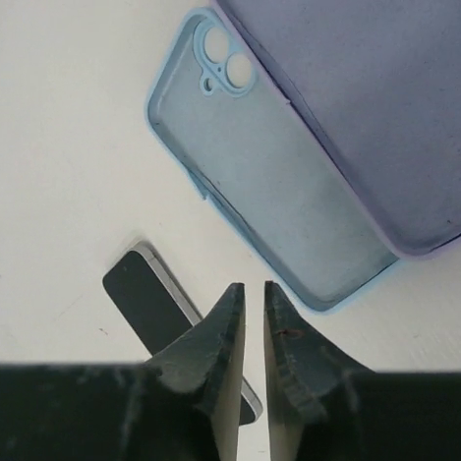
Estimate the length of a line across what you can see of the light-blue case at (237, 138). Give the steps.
Real span ≈ 15.0 cm
Edges: (172, 51), (352, 292)
Span in pixels = √((352 - 172)² + (292 - 51)²) = 301 px
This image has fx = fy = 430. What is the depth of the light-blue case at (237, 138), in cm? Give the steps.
Distance = focal length × real span / span in pixels = 430 × 15.0 / 301 = 21.4 cm
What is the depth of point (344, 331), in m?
0.227
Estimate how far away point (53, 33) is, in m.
0.267
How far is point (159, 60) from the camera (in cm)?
22.6
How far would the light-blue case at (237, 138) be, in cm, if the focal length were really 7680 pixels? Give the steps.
Distance = focal length × real span / span in pixels = 7680 × 15.0 / 301 = 382.7 cm
